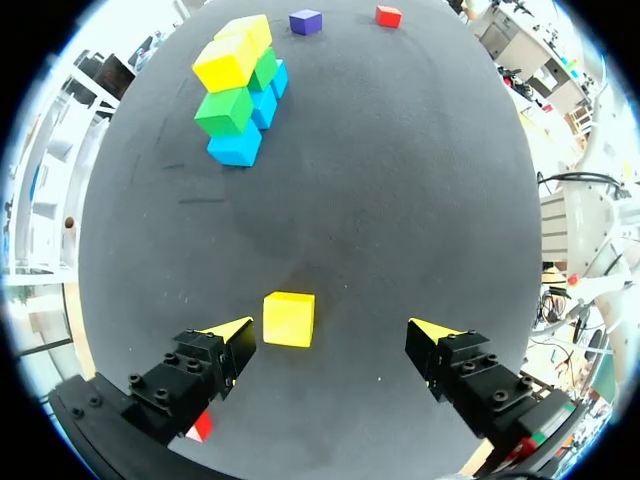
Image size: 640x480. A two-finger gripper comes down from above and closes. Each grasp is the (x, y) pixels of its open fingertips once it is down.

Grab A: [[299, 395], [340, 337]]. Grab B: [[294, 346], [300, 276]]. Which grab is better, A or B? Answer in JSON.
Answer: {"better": "B", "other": "misses"}

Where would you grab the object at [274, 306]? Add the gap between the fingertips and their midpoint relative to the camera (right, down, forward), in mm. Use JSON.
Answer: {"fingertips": [[260, 309], [330, 314]], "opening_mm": 50, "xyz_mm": [-24, 47, 140]}

